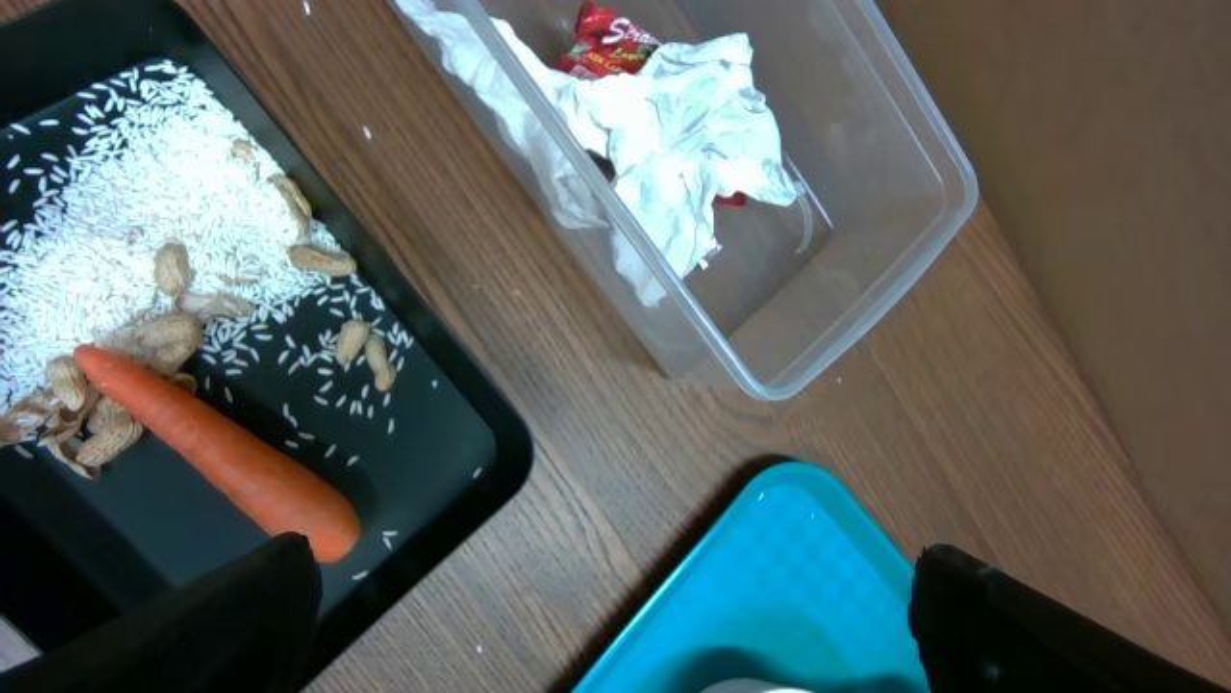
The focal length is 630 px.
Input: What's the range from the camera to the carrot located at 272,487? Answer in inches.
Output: 10.4 in
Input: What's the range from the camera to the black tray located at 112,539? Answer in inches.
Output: 10.4 in
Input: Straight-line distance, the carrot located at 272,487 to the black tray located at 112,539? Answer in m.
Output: 0.073 m
